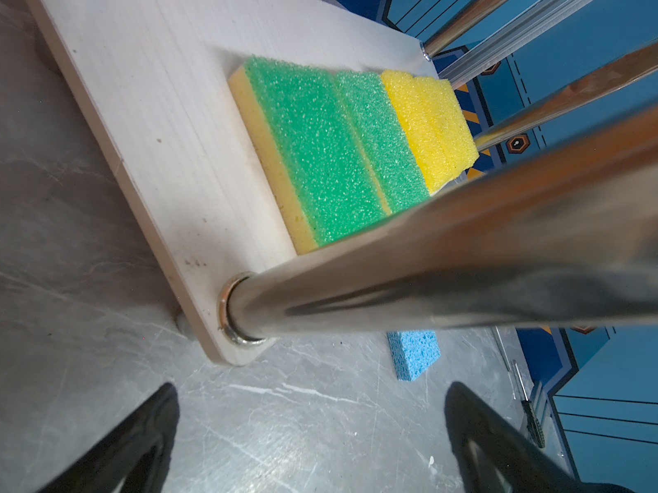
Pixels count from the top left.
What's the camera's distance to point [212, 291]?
The camera is 11.3 centimetres from point [212, 291].

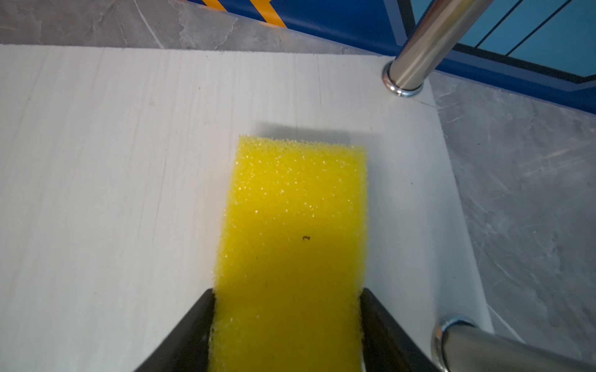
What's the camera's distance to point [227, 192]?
The camera is 12.1 centimetres from point [227, 192].

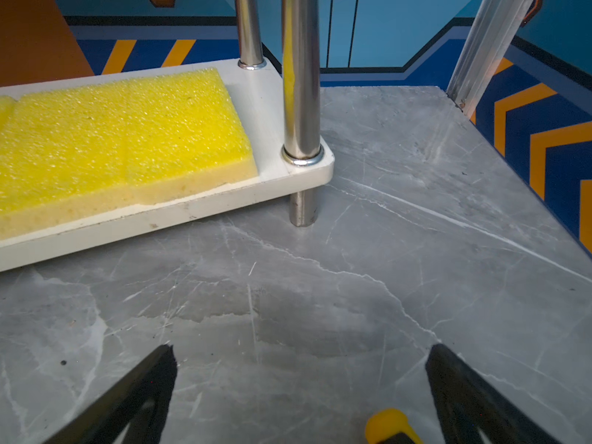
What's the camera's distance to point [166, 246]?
The camera is 20.8 centimetres from point [166, 246].

